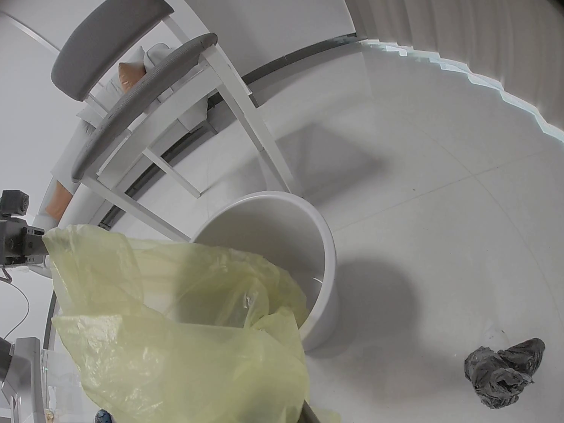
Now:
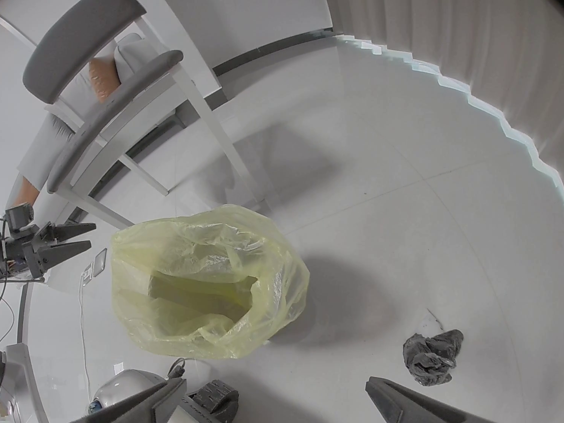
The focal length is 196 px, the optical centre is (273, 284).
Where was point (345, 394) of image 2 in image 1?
[393, 418]
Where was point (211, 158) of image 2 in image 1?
[245, 160]
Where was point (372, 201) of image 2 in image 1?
[421, 198]
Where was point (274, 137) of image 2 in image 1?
[310, 137]
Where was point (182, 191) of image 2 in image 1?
[214, 194]
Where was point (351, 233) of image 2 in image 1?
[401, 231]
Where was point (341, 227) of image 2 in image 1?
[390, 225]
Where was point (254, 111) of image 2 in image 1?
[287, 114]
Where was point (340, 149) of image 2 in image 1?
[381, 145]
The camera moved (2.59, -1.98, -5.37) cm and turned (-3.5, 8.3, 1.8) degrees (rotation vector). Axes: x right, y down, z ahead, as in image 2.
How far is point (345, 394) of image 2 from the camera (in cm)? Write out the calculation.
Match in image 1: (393, 418)
Lens distortion: too large to triangulate
Estimated depth ≈ 37.4 cm
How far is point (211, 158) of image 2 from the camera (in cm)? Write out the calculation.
Match in image 1: (245, 160)
Lens distortion: too large to triangulate
Estimated depth ≈ 72.5 cm
